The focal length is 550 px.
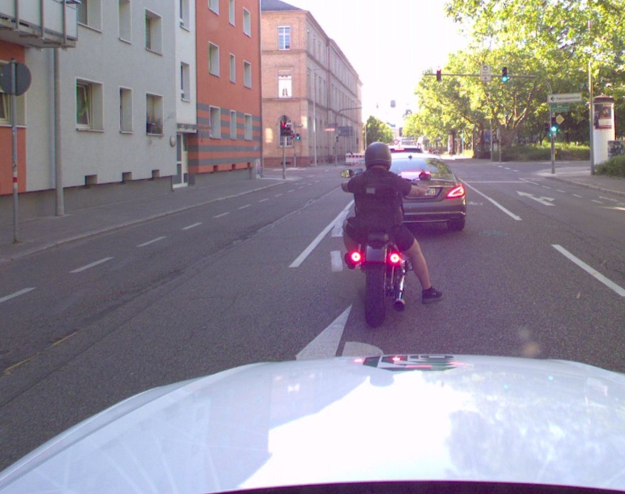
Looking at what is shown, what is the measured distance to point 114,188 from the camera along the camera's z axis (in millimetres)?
17445

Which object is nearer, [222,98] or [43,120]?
[43,120]

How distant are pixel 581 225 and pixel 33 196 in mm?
12162

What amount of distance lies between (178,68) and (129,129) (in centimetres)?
429

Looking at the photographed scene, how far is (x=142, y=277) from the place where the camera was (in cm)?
774

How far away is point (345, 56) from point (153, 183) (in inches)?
2150

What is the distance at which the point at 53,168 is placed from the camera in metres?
14.3

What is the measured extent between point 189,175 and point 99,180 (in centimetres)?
715

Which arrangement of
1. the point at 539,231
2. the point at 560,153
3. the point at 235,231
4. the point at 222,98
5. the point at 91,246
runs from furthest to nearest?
1. the point at 560,153
2. the point at 222,98
3. the point at 235,231
4. the point at 91,246
5. the point at 539,231

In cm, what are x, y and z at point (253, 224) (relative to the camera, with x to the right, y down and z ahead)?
(-121, -55, 1264)

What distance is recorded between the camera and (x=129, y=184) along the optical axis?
59.8 ft

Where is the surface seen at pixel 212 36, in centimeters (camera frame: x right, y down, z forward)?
(-428, -911, 2403)

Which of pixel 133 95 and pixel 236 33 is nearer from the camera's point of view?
pixel 133 95

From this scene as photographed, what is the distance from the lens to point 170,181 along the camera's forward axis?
2106 cm

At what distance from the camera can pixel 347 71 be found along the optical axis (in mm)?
74020

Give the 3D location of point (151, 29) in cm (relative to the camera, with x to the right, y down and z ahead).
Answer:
(-546, -743, 1925)

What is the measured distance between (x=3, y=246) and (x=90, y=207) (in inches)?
229

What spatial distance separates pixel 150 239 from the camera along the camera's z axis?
35.9 ft

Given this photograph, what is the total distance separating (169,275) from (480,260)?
13.3ft

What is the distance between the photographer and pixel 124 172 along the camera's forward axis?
17.5 m

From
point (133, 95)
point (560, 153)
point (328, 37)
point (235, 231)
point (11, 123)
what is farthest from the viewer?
point (328, 37)

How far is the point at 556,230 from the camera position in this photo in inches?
373

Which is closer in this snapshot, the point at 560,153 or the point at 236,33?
the point at 236,33
